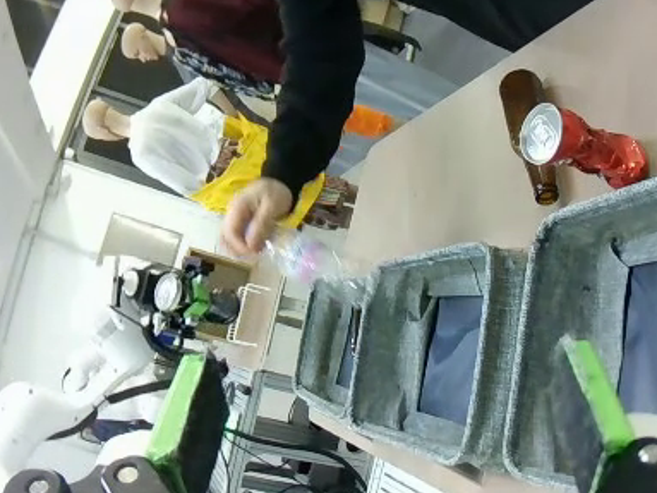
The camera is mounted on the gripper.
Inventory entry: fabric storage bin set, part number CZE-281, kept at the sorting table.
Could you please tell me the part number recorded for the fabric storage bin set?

The part number recorded for the fabric storage bin set is CZE-281.

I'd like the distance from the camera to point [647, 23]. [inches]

21.5 inches

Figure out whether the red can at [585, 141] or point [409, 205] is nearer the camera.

the red can at [585, 141]

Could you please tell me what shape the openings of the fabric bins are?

Roughly rectangular

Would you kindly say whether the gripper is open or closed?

Open

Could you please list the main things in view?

Fabric bins, crushed can, brown bottle, clear plastic item, person's arm, mannequins, robot arm, gripper fingers

